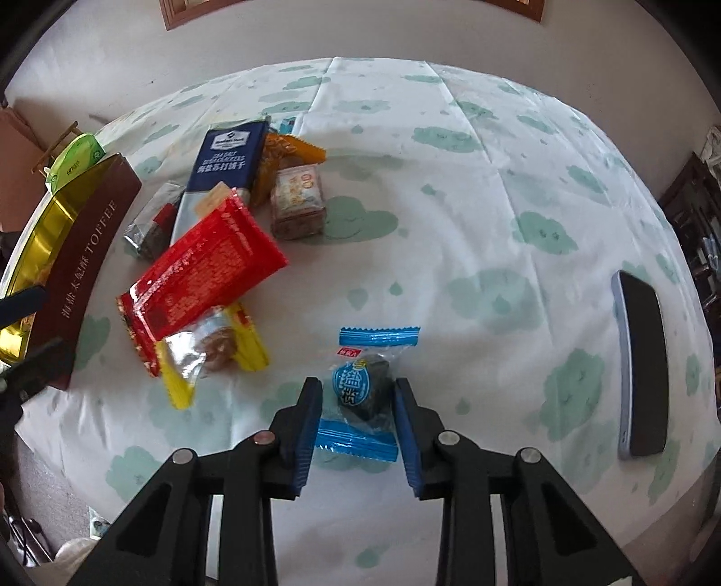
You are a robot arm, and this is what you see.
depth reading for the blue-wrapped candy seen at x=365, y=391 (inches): 4.2
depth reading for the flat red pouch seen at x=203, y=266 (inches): 5.2
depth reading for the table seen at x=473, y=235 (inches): 6.7
